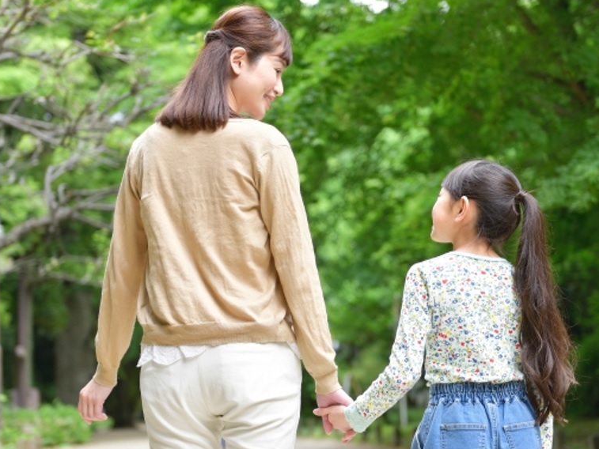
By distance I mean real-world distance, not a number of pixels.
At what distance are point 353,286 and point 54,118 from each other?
1050cm

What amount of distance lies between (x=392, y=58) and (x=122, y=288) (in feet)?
32.3

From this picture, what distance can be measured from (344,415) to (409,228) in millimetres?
15061

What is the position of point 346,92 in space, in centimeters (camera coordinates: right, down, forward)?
(53, -148, 1377)

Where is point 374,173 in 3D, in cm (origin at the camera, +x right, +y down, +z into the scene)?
(121, -82, 1974)

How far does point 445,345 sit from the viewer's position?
358cm

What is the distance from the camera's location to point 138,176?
11.0 feet

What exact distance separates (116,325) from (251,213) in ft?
1.68

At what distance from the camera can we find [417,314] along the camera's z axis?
3.56 metres

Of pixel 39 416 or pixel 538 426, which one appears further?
pixel 39 416

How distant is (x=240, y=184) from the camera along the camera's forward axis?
3.20m

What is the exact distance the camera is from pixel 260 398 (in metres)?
3.09

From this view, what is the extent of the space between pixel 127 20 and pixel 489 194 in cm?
827

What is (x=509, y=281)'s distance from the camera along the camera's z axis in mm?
3652

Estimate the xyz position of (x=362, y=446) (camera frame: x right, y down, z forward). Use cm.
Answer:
(138, 483, 2663)

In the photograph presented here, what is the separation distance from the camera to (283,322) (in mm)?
3202

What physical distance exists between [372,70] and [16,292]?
75.0ft

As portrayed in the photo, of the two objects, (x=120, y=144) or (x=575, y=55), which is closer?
(x=575, y=55)

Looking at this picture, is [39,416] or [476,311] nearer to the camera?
[476,311]

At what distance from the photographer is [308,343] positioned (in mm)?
3198

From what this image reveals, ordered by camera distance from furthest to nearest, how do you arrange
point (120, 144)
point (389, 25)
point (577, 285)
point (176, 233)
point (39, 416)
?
1. point (39, 416)
2. point (577, 285)
3. point (120, 144)
4. point (389, 25)
5. point (176, 233)

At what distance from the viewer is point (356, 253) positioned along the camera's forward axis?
79.3 feet

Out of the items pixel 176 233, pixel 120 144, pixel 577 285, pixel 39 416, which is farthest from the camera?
pixel 39 416
